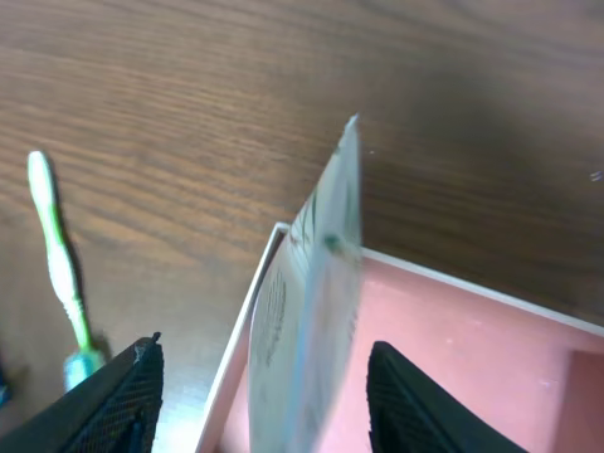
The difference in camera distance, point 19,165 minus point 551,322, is 1.9 in.
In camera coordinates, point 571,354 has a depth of 10.3 in.
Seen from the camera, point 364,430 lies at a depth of 10.1 in.
